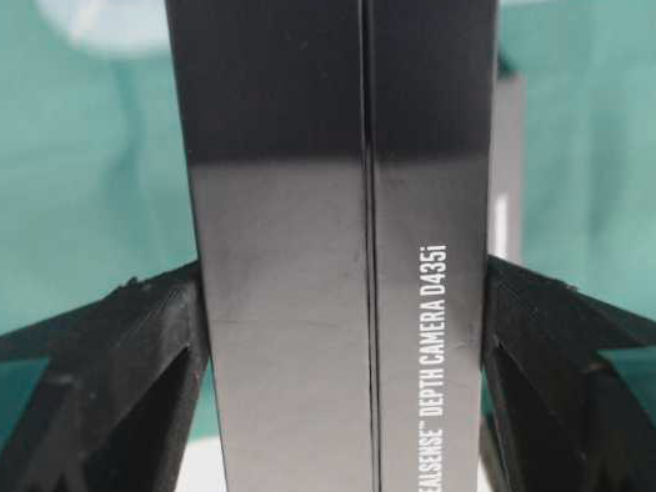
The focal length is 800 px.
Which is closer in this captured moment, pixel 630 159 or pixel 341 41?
pixel 341 41

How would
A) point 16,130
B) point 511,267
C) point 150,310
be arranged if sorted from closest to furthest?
point 150,310 → point 511,267 → point 16,130

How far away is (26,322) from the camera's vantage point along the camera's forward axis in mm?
487

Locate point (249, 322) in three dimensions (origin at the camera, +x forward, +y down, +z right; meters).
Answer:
(0.154, 0.015, -0.015)

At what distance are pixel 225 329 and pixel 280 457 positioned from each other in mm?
32

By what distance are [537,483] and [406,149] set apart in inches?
2.36

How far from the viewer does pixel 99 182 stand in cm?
44.2

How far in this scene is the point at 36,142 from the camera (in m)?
0.426

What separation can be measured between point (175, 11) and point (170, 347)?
5.6 cm

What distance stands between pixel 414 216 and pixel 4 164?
1.135 feet

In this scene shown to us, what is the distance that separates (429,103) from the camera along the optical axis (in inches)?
5.39

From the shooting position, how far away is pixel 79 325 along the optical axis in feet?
0.388

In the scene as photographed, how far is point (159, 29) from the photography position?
252 millimetres

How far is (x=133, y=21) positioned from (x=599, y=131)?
292 mm

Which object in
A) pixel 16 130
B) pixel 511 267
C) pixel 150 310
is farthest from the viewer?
pixel 16 130

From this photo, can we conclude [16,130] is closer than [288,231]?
No

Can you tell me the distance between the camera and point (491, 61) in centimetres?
13.4

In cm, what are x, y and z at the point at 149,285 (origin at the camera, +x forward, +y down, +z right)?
(14.1, 0.7, -3.1)

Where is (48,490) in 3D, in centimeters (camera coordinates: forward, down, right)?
(9.3, 2.9, -3.3)

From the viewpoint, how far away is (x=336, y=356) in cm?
15.7

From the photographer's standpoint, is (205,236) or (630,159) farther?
(630,159)

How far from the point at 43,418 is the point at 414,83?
0.080 metres

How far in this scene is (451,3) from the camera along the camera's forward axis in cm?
13.0
